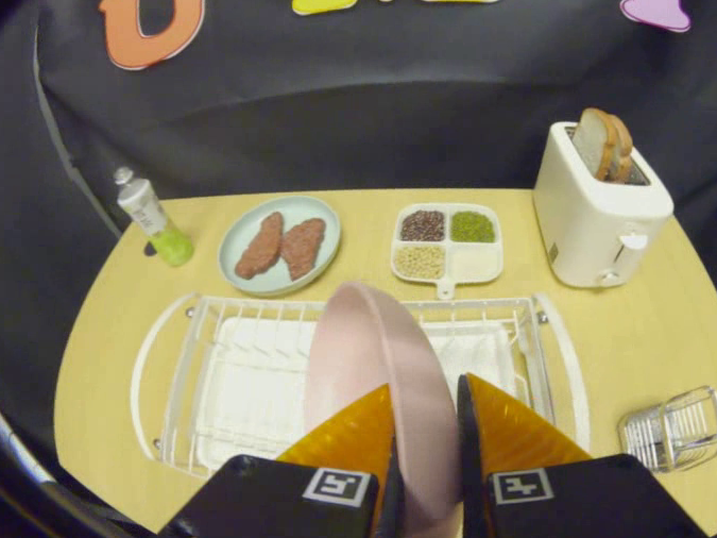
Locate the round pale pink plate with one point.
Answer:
[376, 366]

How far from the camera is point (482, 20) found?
38.3cm

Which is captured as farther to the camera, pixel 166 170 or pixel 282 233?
pixel 166 170

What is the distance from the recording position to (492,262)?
453 mm

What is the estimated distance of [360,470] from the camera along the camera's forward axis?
0.261ft

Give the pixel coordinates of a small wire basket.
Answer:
(671, 430)

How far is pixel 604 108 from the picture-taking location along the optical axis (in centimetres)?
46.0

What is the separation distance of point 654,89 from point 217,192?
1.017m

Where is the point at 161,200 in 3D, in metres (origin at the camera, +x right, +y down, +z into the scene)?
(-0.565, -0.198, 0.822)

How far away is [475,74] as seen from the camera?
0.470 meters

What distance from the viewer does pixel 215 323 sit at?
0.451 meters

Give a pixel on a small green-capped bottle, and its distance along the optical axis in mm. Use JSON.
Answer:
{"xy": [153, 219], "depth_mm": 471}

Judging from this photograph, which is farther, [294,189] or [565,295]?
[294,189]

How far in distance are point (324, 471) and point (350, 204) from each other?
57.7 centimetres

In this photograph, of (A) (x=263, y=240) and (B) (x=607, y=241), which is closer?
(B) (x=607, y=241)

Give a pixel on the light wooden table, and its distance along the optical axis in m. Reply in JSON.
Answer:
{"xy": [652, 334], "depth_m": 0.321}

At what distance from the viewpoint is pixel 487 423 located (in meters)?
0.098

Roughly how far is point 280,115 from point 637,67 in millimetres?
703

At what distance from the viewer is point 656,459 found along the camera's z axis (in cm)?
19.5

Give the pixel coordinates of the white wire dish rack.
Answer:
(238, 376)

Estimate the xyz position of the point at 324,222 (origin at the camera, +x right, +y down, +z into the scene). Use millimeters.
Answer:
(-58, -86, 561)

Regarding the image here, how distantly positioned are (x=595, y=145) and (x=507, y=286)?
0.253m
